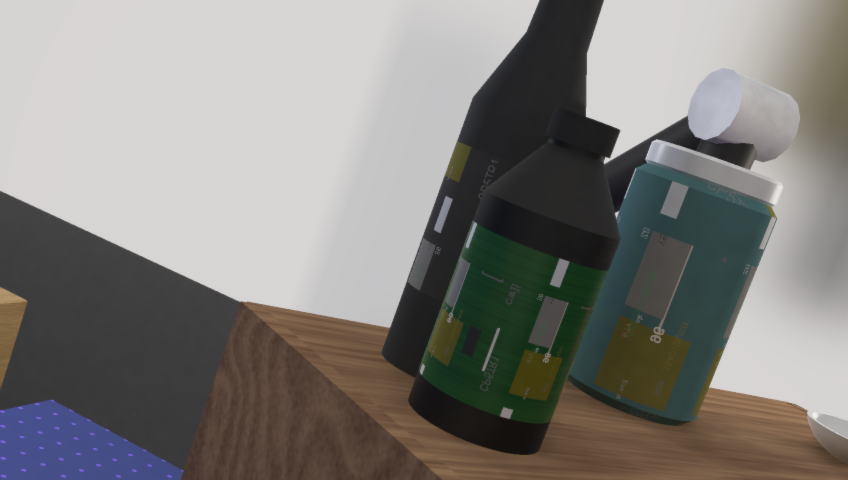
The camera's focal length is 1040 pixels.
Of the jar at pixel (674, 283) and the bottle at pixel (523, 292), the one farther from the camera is the jar.
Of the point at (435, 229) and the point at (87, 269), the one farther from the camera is the point at (87, 269).
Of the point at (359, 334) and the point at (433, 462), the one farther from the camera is the point at (359, 334).
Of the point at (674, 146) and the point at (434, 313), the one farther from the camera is the point at (674, 146).
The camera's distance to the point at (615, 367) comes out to 59.0 centimetres.
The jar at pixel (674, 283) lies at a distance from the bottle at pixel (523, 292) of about 17.8 centimetres.
